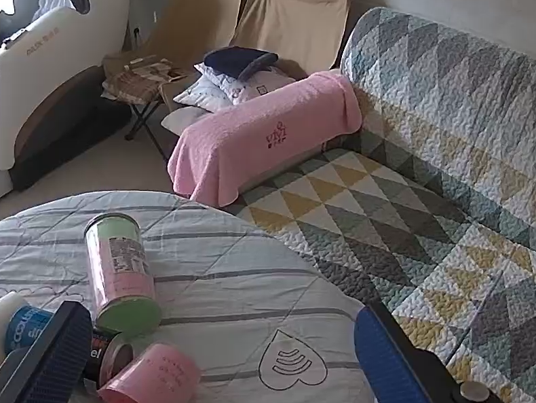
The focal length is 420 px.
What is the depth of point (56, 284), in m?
0.458
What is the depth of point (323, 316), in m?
0.412
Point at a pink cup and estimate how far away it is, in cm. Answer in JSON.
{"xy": [151, 393], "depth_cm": 29.4}
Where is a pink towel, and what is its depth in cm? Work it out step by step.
Location: (245, 141)
Opposite edges: (243, 102), (278, 164)
Size in pixels = √((278 - 243)² + (164 - 102)²) = 71 px
Physical size ≈ 19.3 cm
Distance from the camera = focal length · physical size / size in pixels = 420 · 19.3 / 71 = 114.2 cm
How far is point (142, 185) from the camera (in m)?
1.836
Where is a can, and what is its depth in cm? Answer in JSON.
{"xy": [125, 306], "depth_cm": 37.2}
